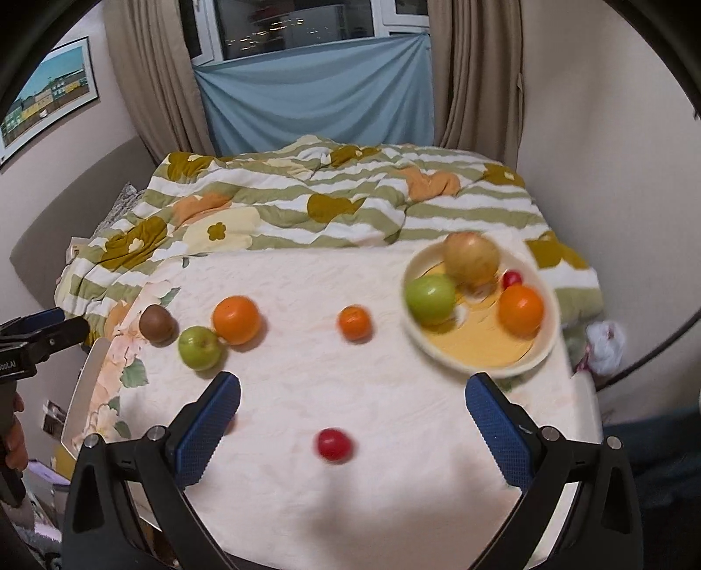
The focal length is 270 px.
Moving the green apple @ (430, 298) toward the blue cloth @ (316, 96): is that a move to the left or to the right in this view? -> Left.
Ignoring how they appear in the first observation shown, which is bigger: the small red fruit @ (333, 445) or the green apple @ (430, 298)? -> The green apple.
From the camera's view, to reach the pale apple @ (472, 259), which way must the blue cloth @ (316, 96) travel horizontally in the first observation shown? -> Right.
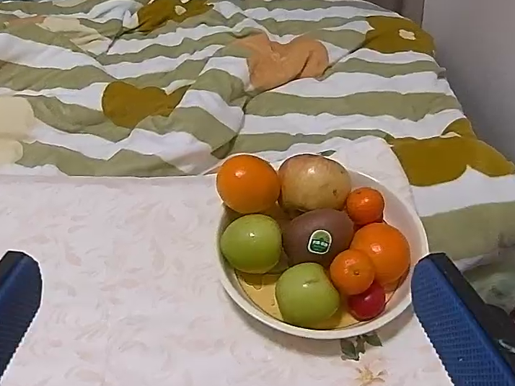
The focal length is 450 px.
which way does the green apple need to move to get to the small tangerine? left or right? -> Right.
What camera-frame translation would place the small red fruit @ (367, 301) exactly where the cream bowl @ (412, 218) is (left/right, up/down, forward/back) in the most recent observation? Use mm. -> Right by 63mm, then up by 56mm, then forward by 61mm.
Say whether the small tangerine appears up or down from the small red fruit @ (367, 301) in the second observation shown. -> Up.
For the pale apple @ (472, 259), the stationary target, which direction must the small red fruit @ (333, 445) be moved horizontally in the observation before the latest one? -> Right.
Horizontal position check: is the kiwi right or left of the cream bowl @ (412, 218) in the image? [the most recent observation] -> Left.
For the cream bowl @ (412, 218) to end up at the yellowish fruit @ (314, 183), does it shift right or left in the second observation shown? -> Left.
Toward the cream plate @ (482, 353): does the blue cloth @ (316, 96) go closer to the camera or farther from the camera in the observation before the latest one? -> Closer.
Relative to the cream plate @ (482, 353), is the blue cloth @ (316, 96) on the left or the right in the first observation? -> Left.
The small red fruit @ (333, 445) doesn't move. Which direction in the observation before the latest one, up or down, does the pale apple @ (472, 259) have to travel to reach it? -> Down.
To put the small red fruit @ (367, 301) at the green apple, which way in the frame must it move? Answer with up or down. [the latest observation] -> Up.
